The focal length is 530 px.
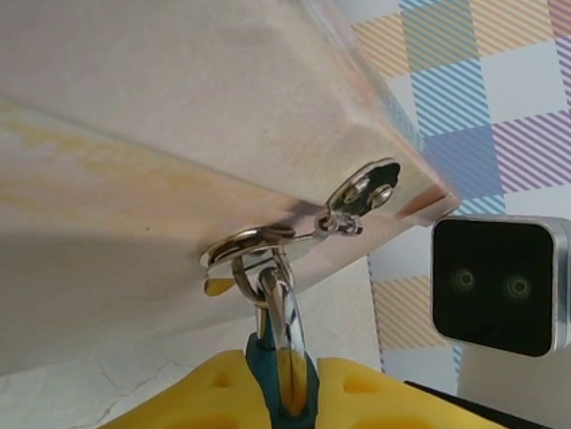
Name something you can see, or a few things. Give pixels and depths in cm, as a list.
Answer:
- padlock (261, 353): 8.6 cm

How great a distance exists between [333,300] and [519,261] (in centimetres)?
33.8

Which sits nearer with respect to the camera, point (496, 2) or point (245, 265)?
point (245, 265)

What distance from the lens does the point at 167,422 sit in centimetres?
7.1

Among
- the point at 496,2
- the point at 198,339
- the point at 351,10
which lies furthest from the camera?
the point at 351,10

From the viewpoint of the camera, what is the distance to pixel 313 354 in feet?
1.399

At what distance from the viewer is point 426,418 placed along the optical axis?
0.071 meters

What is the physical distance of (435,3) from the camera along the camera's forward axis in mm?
680

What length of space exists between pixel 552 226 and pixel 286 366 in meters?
0.113

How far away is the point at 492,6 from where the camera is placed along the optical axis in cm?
65.2

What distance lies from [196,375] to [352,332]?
466mm

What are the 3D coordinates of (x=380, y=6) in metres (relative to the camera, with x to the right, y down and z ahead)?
(0.131, -0.285, 0.708)

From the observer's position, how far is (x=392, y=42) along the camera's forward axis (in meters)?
0.700

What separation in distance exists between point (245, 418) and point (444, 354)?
0.635 m

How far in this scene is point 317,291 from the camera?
0.457 meters

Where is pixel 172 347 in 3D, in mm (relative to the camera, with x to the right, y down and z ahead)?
(-55, 64, 260)

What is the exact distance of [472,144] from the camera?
65.6 cm

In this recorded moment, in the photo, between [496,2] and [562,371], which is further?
[496,2]
